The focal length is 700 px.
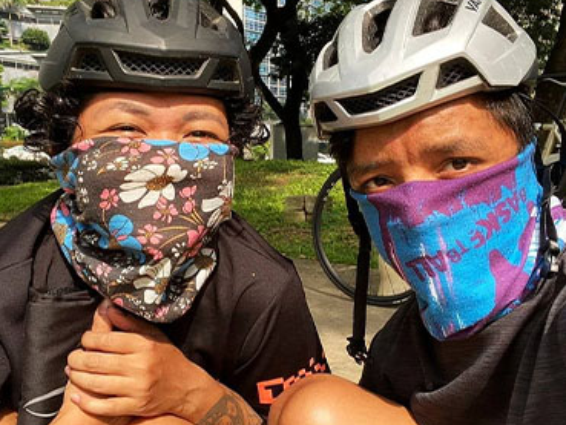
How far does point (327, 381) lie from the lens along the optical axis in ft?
5.52

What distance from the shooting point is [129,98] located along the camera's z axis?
169 centimetres

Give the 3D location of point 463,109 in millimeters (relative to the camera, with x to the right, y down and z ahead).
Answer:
(382, -216, 1506)

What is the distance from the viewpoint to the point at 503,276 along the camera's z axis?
54.9 inches

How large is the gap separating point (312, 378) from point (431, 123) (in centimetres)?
69

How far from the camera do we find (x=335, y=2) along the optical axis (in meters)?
20.9

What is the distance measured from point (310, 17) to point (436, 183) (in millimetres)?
21212

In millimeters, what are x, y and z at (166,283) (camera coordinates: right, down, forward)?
(-269, 163, 1610)

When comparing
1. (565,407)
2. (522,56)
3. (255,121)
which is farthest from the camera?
(255,121)

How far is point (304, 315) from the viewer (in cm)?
184

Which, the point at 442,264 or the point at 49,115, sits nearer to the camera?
the point at 442,264

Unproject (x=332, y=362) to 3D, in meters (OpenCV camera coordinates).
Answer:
(0.24, 0.74, 3.45)

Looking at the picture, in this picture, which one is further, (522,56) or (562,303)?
(522,56)

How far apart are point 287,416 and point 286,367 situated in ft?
0.69

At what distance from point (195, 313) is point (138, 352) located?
23 cm

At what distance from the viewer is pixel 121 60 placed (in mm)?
1689

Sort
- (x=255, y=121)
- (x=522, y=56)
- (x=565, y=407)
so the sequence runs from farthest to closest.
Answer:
(x=255, y=121) → (x=522, y=56) → (x=565, y=407)

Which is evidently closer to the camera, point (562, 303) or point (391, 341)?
point (562, 303)

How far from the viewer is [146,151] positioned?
1604 mm

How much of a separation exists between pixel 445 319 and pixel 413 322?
0.80 ft

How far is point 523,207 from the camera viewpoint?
4.76 ft

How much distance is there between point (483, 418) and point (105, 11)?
1342 millimetres

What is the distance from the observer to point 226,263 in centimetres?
181
